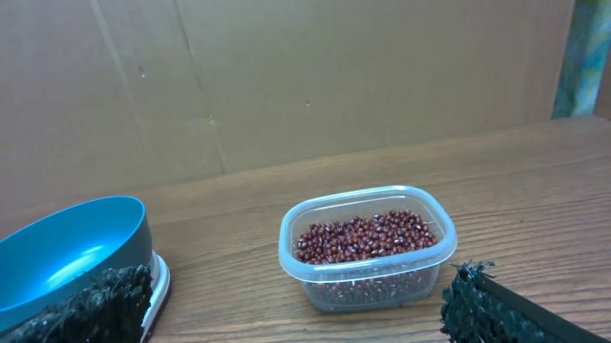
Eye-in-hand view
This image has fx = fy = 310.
Would the bowl at pixel (66, 249) sit on the right once the photo is rotated through 180 degrees? yes
If an object sitting exactly at the photo's centre swapped places with the bowl at pixel (66, 249), which way would the bowl at pixel (66, 249) move, left or right? right
